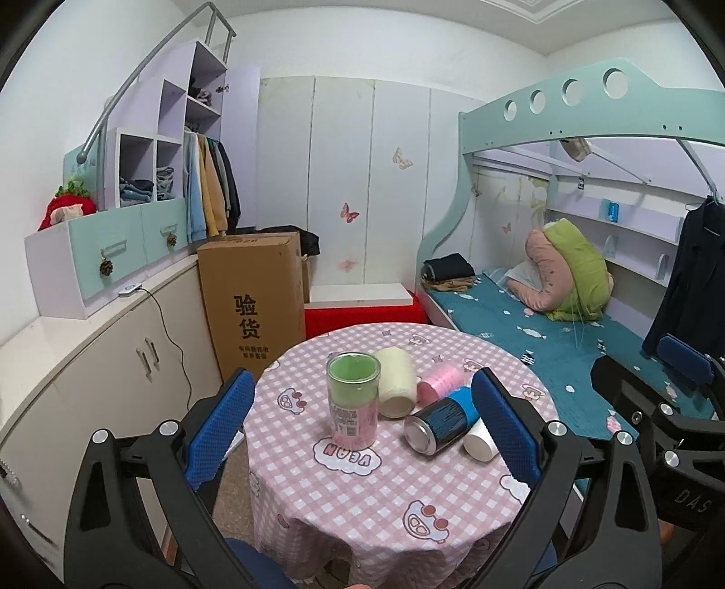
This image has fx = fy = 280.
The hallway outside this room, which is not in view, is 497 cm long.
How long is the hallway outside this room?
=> The hallway is 497 cm long.
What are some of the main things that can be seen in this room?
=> A round table with several cups or containers, a bed with pillows, a cardboard box, cabinets, shelves and hanging clothes are in view.
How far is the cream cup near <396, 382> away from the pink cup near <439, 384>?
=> 7.4 cm
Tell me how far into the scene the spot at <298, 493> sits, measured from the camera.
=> 27.3 cm
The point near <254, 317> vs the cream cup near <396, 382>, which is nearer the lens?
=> the cream cup
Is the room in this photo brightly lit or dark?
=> The room is brightly and fairly evenly lit.
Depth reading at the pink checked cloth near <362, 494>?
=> 27.9 cm
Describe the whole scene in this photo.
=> A gripper with blue pads reaches toward a round table covered with a patterned cloth, on which several cup-like containers stand or lie. Behind it is a small bedroom with a bed on the right, and cabinets, hanging clothes and a cardboard box on the left. Butterfly decorations are on the pale panels at the back.
